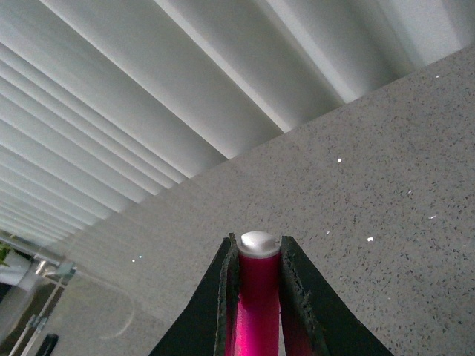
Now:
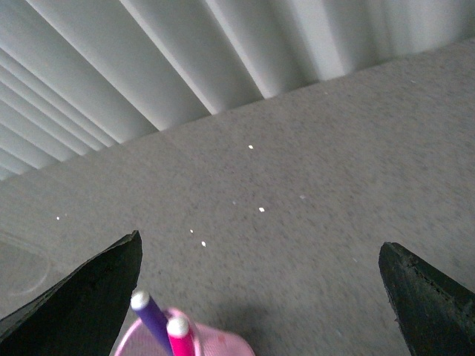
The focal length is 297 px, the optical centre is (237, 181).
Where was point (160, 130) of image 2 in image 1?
[229, 158]
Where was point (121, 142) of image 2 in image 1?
[191, 176]
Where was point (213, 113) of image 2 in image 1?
[286, 131]
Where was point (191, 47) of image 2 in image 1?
[254, 58]
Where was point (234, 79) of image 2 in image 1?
[308, 87]
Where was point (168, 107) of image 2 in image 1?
[235, 131]
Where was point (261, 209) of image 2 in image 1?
[369, 238]
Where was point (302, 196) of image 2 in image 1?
[433, 216]
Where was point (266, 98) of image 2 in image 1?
[349, 102]
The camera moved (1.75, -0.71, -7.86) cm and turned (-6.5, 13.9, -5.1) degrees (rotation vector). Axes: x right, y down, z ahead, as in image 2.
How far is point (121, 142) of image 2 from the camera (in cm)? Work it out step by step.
In image 1: (191, 176)
Lens distortion: small
Corrected for the turn = (191, 176) rotated by (6.5, -13.9, 5.1) degrees = (114, 133)
Parallax in y = 133 - 142 = -9 px, too small to triangulate
Estimated depth: about 67.2 cm
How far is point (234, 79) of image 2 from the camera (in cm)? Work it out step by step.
In image 1: (308, 87)
Lens distortion: small
Corrected for the turn = (308, 87) rotated by (6.5, -13.9, 5.1) degrees = (246, 56)
Parallax in y = 56 - 79 = -23 px
Pixels from centre = 56 - 181 = -125 px
Depth = (focal length * move down - pixels from centre * move ahead) / parallax = (297 * (-0.71) - (-125) * (-7.86)) / (-23) = (-210.87 - 982.5) / (-23) = -1193.37 / (-23) = 51.9 cm
